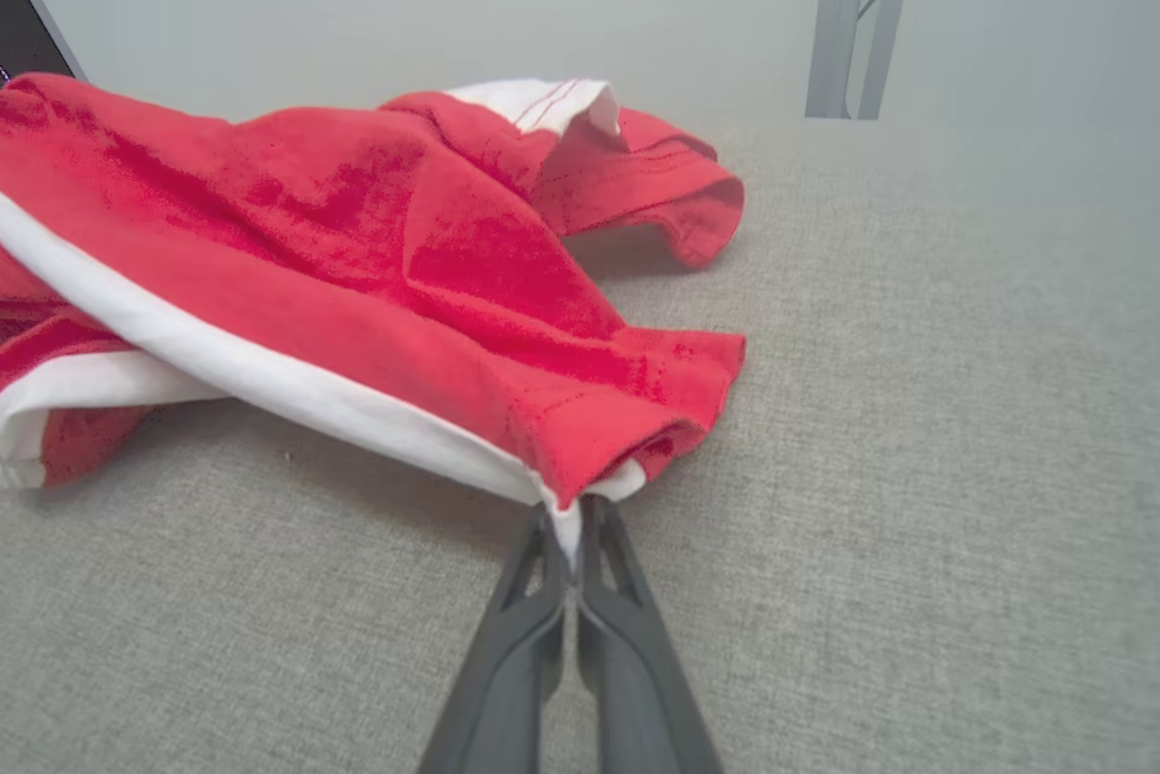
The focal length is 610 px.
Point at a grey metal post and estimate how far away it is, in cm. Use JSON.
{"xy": [841, 44], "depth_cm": 53.3}
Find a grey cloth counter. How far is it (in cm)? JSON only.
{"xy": [944, 525], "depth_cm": 13.2}
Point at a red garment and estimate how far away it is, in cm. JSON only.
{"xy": [367, 241], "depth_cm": 16.9}
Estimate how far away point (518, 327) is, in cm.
15.6
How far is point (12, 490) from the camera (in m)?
0.189
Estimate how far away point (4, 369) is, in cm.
16.8
